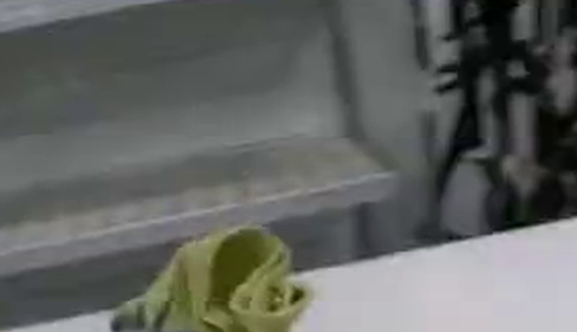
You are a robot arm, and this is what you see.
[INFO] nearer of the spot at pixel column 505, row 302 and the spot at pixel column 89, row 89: the spot at pixel column 505, row 302
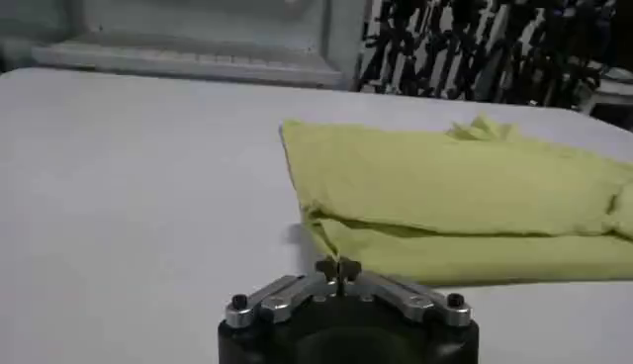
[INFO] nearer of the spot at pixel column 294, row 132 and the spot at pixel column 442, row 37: the spot at pixel column 294, row 132
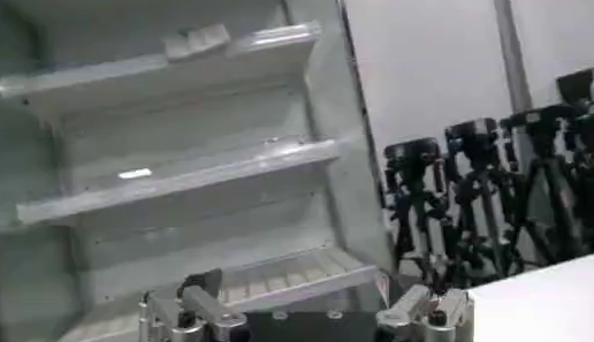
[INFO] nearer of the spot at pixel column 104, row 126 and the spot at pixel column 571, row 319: the spot at pixel column 571, row 319
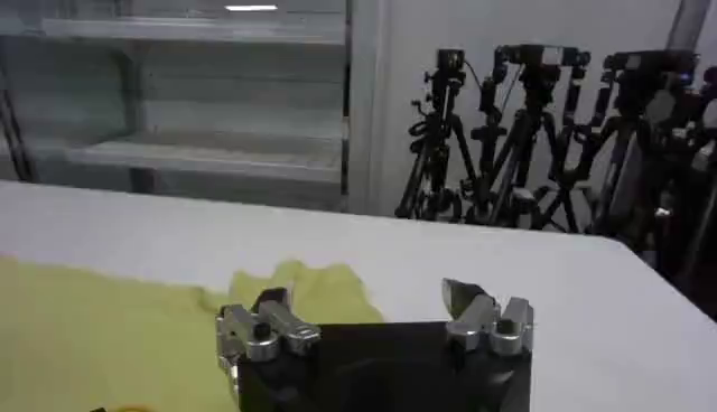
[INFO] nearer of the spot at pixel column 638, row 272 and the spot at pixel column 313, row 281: the spot at pixel column 313, row 281
